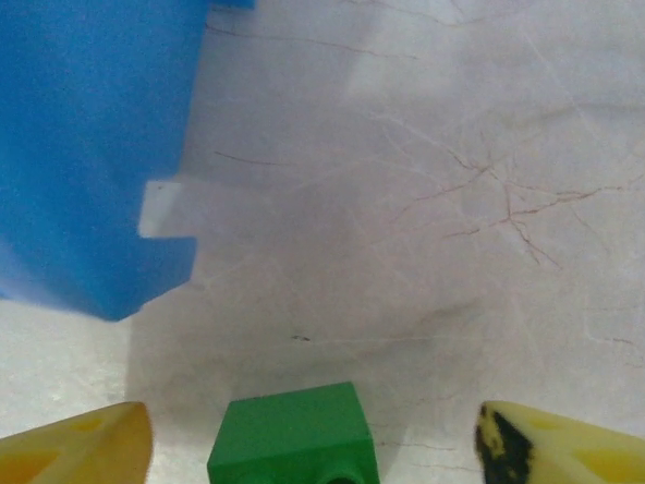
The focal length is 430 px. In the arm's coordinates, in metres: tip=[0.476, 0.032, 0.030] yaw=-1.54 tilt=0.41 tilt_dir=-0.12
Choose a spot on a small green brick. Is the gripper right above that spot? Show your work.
Small green brick: pixel (295, 459)
Going straight down, the gripper lands at: (313, 424)
Offset right in the image ≈ -0.005 m
Offset up in the image ≈ 0.000 m
Image right, in the arm's axes = (cos(yaw), sin(yaw)) = (cos(-1.54), sin(-1.54)) = (0.031, -1.000)
Image up, in the arm's axes = (-sin(yaw), cos(yaw)) = (1.000, 0.031)
Move = offset right × image right + offset up × image up = -0.005 × (0.031, -1.000) + 0.000 × (1.000, 0.031) = (0.000, 0.005) m
Goal = tip + move = (0.476, 0.032) + (0.000, 0.005) = (0.476, 0.037) m
Length of the move = √(0.000² + 0.005²) = 0.005 m
Lined up (within 0.02 m)? 0.005 < 0.02, so yes
